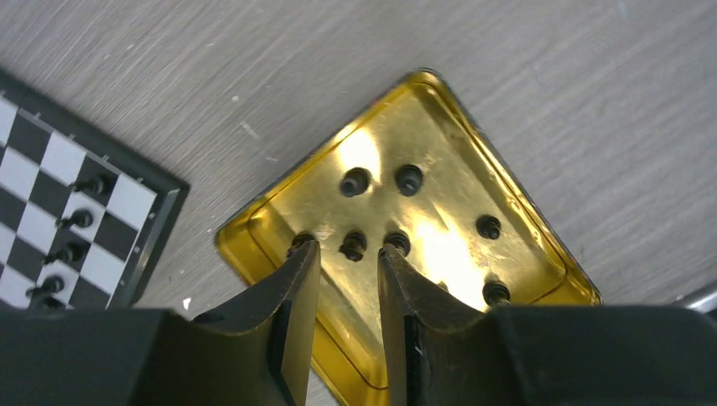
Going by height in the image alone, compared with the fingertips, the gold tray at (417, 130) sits higher.
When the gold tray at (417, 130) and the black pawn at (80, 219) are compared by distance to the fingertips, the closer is the gold tray.
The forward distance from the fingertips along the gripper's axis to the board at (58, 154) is 5.1 inches.
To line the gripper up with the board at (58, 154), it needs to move 8.8 inches left.
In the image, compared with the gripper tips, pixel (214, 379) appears lower.
